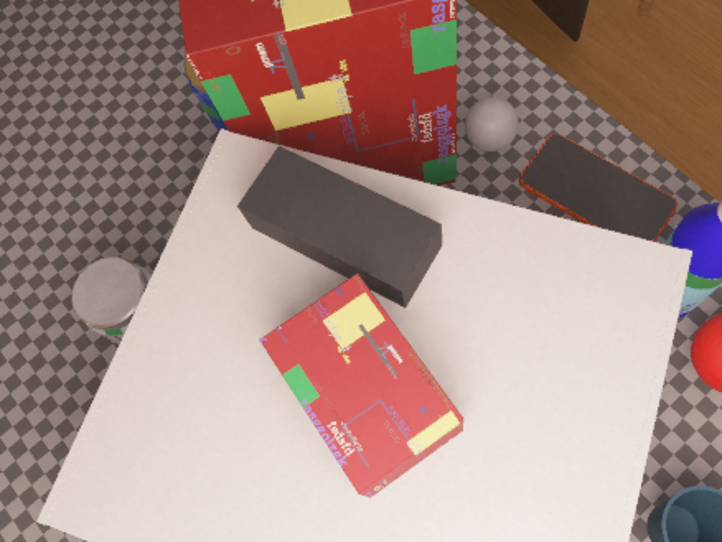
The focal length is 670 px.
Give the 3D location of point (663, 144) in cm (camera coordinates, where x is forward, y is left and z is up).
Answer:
(137.6, -62.9, 26.4)

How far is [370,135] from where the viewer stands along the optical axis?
0.61 meters

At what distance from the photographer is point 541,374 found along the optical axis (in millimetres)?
439

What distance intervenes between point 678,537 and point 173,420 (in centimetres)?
44.1

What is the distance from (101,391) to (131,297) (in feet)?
0.49

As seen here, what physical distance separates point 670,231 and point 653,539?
0.994ft

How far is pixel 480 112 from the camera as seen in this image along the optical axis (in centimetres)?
69.1

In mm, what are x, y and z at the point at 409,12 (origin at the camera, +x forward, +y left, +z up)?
(481, -35, 183)

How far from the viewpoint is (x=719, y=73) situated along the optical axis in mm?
1418

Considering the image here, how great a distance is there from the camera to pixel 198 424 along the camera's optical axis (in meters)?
0.46

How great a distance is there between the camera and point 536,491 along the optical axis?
16.26 inches

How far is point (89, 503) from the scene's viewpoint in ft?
1.47

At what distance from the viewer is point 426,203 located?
495 millimetres

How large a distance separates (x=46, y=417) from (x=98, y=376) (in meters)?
0.06

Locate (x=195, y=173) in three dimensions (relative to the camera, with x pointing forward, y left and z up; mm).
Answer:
(774, 187, 110)

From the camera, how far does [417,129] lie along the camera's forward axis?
61.9cm
